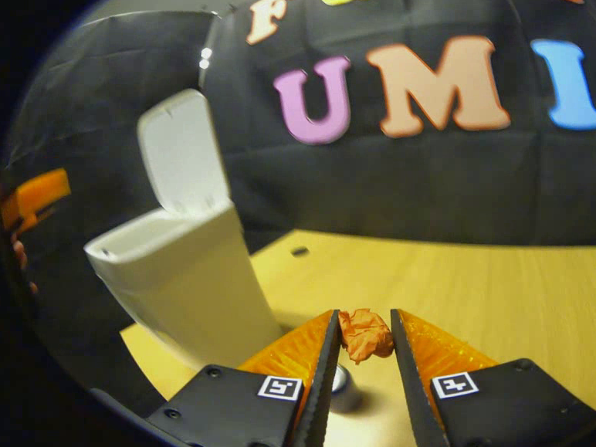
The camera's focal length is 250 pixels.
Question: If I'm looking through this camera, how far away is the white garbage bin seen at (191, 287), in mm?
Answer: 310

Question: depth of the surface at (410, 117)
(Unit: mm)
Answer: 691

Question: Determine whether the wooden worktop seen at (492, 302) is positioned at a distance of less than 200 mm from the camera. (yes/no)
Answer: No

Question: For my depth test, please say which of the surface at (469, 163) and the surface at (414, 208) is the farther object.
Answer: surface at (414, 208)

Question: What's the depth to the surface at (242, 349), in mm?
Answer: 383

Question: Tell me how far into the scene the surface at (395, 201) sits, measured from the camera. (Unit: mm)
Answer: 825

